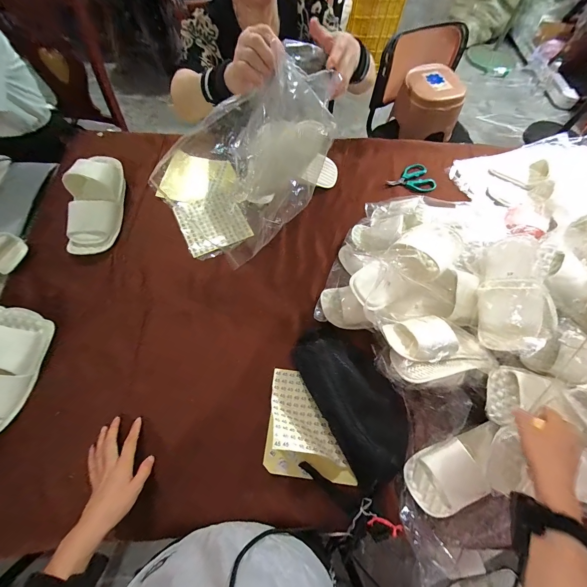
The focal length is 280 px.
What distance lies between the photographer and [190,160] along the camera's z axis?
2.570 feet

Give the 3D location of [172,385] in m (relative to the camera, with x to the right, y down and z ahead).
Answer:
(-0.271, 0.206, 0.635)

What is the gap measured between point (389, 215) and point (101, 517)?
2.504ft

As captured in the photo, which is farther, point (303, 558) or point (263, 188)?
point (263, 188)

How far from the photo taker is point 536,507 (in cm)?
34.2

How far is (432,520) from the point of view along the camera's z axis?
0.47 m

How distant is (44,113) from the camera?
0.96 m

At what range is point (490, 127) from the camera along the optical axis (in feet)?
7.10

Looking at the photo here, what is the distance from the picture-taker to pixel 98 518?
397 mm

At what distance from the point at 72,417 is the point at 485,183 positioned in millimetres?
1157

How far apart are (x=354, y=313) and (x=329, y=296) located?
76mm

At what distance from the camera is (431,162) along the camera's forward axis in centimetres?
85.6

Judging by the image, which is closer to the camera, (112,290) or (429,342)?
(429,342)

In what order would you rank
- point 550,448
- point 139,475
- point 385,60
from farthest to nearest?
point 385,60 → point 139,475 → point 550,448

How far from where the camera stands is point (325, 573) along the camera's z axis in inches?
16.99

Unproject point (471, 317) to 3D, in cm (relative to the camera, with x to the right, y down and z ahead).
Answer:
(35.7, 4.8, 57.3)

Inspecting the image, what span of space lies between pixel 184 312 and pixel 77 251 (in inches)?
10.21

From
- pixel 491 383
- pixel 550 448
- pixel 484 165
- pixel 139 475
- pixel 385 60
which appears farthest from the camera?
pixel 385 60

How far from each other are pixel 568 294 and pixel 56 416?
102.6cm

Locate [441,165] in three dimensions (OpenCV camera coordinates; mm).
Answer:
(442, -385, 853)

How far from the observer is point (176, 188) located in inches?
29.38

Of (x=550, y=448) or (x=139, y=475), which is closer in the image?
(x=550, y=448)

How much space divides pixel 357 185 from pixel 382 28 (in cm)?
205.3
